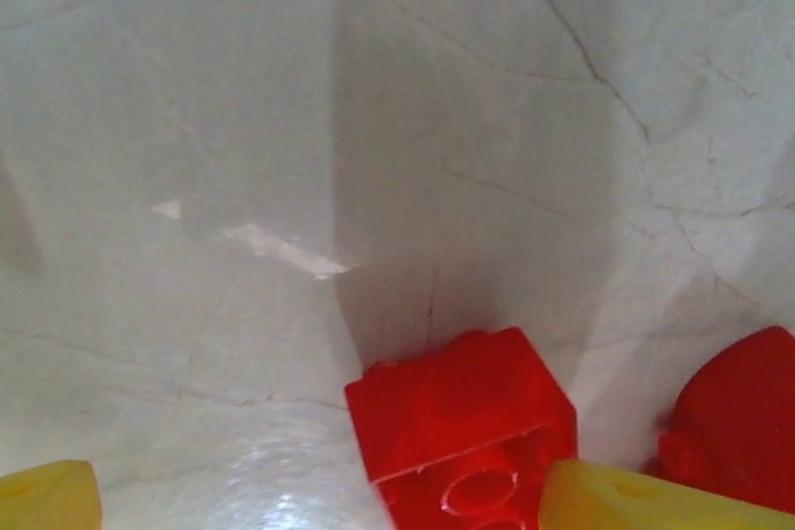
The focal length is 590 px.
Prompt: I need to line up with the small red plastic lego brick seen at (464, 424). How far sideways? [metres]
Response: 0.021 metres right

